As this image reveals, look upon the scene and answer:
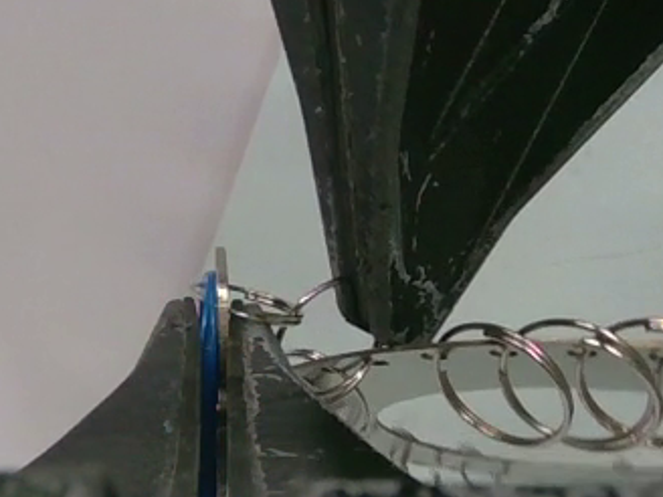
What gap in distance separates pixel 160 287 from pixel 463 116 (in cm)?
63.9

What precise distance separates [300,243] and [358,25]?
1.863ft

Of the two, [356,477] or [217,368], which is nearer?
[356,477]

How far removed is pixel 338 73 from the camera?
0.408ft

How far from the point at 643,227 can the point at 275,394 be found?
1.376ft

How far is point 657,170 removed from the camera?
49.0cm

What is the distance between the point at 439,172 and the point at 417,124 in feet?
0.033

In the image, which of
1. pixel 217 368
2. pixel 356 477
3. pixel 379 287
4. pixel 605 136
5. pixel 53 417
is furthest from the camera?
pixel 53 417

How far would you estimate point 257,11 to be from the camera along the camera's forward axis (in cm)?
81.0

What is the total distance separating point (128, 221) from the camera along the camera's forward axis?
725 mm

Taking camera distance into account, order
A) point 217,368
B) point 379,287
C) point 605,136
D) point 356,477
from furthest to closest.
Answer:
1. point 605,136
2. point 379,287
3. point 217,368
4. point 356,477

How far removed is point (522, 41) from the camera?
5.18 inches

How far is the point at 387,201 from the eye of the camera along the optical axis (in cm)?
13.0

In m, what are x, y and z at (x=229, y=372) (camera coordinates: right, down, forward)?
(-0.013, 0.016, 0.110)

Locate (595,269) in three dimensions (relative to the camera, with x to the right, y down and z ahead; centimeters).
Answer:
(14.2, 1.1, 49.4)

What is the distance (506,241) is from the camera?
54.3 centimetres

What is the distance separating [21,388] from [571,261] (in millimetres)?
421

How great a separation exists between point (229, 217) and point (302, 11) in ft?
2.132

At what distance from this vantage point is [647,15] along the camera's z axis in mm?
137

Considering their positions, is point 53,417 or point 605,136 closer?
point 605,136

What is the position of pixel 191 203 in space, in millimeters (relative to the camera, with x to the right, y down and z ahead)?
(-126, -41, 765)

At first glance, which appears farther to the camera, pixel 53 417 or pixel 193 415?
pixel 53 417

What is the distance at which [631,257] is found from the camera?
481mm
